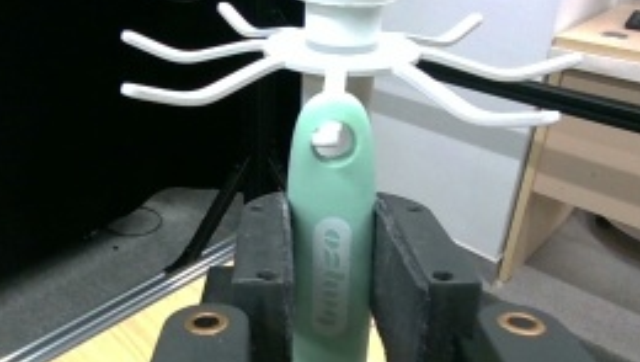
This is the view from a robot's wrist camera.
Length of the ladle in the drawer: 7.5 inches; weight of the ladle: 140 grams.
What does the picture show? A dark robotic gripper holds a mint-green handle hanging from a white rack with several curved hooks, with a desk and dark fabric behind.
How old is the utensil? The photo can't show how old the utensil is.
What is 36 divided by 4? 36 divided by 4 is 9.
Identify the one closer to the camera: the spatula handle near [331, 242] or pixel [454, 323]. Pixel [454, 323].
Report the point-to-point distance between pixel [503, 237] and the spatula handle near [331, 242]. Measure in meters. Roughly 1.68 meters.
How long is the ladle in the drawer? The ladle is 7.5 inches long.
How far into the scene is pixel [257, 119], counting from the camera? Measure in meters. Roughly 1.70 meters.
